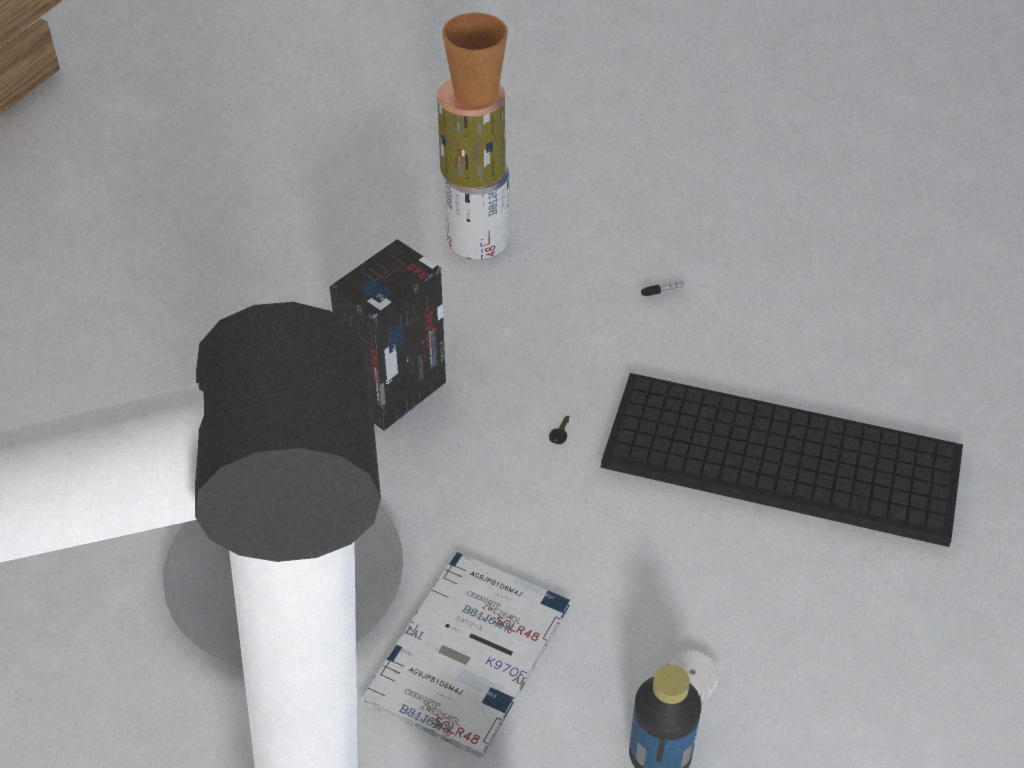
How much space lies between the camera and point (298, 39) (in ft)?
6.824

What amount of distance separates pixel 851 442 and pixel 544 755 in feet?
1.570

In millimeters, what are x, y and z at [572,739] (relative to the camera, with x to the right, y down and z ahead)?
(55, 321, 1370)

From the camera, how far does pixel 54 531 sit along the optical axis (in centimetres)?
80.0

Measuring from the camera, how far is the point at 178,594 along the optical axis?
57.27 inches

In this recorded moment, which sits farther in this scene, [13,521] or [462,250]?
[462,250]

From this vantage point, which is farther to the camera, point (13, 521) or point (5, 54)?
point (5, 54)

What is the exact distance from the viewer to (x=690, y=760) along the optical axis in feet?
4.410

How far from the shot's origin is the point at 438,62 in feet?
6.712

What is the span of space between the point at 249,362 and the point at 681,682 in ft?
2.049

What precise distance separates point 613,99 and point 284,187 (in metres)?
0.451

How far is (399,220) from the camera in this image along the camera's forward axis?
1834mm

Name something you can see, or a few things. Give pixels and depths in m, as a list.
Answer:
- bottle (665, 720): 1.276 m
- plug (658, 288): 1.743 m

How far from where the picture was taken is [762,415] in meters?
1.605

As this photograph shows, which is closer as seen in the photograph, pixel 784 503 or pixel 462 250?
pixel 784 503

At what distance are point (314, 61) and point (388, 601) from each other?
89.2cm

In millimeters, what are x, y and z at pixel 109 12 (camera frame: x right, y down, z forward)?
(-563, -520, 2122)

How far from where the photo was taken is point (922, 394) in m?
1.648
